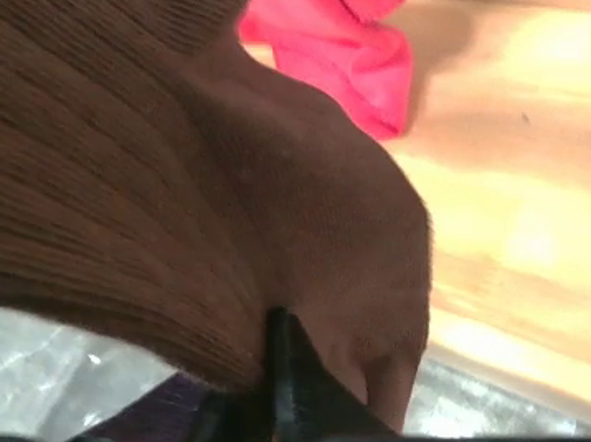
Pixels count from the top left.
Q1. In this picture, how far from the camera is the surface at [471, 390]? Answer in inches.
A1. 12.5 inches

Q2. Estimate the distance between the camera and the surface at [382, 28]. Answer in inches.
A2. 14.4 inches

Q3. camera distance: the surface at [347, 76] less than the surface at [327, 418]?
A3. no

